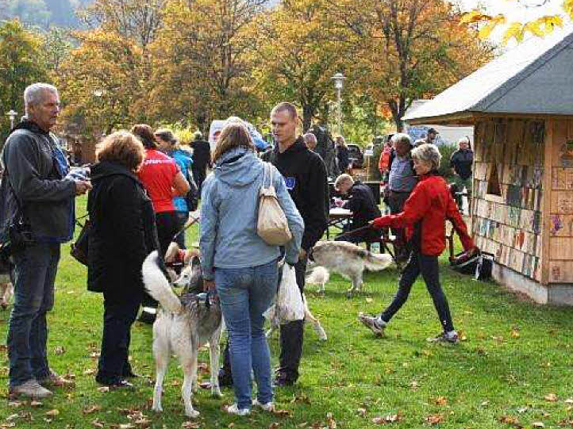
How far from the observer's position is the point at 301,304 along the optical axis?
22.0 feet

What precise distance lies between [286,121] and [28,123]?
189cm

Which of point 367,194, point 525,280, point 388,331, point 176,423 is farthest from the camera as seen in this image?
point 367,194

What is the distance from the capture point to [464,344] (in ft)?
28.2

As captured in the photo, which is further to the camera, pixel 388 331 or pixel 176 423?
pixel 388 331

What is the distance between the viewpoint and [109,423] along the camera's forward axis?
19.7ft

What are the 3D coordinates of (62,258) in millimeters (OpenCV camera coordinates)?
(-3780, 733, 14933)

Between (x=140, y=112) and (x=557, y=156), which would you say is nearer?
(x=557, y=156)

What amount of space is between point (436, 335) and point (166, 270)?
10.8ft

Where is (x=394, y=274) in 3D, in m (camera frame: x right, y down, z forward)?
(1.68, 0.94, 13.57)

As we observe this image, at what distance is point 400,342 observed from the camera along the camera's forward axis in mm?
8667

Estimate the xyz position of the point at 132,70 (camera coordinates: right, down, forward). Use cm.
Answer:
(-918, -865, 5232)

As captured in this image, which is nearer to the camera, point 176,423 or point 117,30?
point 176,423

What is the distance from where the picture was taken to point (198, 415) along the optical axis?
6.12 m

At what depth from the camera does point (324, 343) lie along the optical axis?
8595 mm

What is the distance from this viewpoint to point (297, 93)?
42.2 meters

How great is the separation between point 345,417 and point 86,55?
4986 centimetres

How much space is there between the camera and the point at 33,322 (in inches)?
265

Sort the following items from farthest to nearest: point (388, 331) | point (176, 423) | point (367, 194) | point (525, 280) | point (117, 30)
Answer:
1. point (117, 30)
2. point (367, 194)
3. point (525, 280)
4. point (388, 331)
5. point (176, 423)

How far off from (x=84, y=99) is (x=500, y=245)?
1710 inches

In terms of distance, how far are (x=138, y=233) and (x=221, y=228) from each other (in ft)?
3.16

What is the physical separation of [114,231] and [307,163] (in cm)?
155

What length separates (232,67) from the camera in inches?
1781
